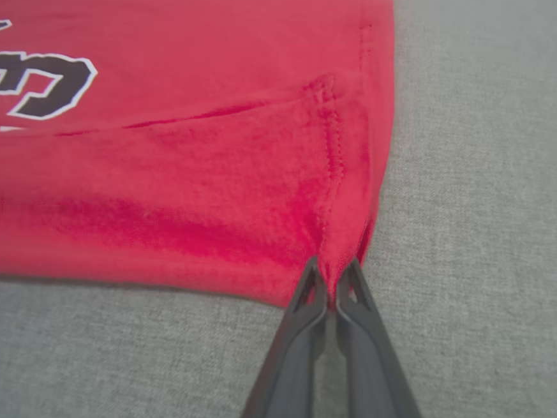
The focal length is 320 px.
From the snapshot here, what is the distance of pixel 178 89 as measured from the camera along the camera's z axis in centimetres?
15.3

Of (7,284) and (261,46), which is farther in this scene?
(261,46)

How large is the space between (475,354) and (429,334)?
0.015 meters

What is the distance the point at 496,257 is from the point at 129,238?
129 mm

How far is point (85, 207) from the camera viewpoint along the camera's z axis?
121 millimetres

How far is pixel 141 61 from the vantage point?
16.6 centimetres

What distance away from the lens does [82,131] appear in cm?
14.2

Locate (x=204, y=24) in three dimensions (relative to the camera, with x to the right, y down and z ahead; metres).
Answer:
(-0.038, -0.096, 0.178)

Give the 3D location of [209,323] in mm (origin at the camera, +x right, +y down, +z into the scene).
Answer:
(-22, 37, 103)

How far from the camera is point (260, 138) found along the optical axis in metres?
0.129

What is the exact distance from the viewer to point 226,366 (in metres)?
0.096

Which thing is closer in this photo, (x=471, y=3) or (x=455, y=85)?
(x=455, y=85)

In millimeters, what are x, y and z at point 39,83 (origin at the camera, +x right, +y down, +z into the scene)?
(-110, -58, 164)

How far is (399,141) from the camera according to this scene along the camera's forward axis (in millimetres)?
129

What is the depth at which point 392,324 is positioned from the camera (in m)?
0.094

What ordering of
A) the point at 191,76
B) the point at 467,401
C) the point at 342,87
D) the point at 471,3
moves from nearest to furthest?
the point at 467,401, the point at 342,87, the point at 191,76, the point at 471,3

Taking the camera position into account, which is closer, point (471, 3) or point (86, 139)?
point (86, 139)

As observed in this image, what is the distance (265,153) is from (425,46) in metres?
0.112

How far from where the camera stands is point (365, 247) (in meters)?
0.104

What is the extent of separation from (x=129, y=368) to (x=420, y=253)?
0.333 feet

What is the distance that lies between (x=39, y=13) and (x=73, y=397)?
0.207 m

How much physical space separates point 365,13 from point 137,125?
13.1 cm

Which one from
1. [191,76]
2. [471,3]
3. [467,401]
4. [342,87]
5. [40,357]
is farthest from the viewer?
[471,3]
